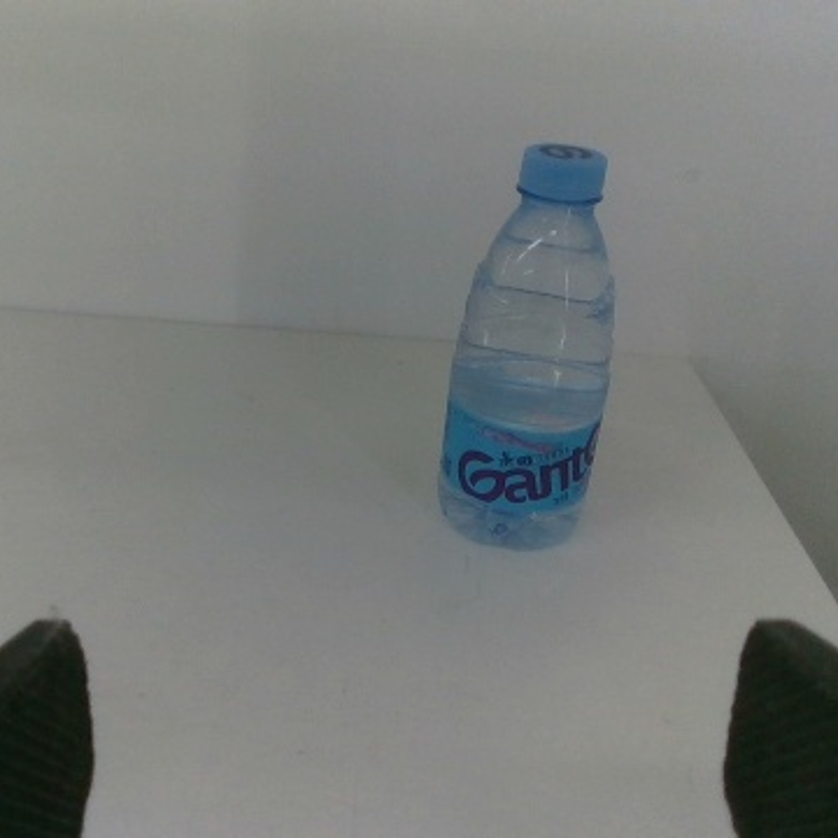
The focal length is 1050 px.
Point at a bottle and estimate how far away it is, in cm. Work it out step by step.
Location: (529, 371)
Opposite edges: (499, 543), (571, 147)
Span in the image = √((571 - 499)² + (543 - 147)²) = 402 px
Real span ≈ 16.1 cm
Depth = focal length · real span / span in the image = 1050 · 16.1 / 402 = 42.1 cm
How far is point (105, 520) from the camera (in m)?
0.442
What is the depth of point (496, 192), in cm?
59.0
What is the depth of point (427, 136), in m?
0.575
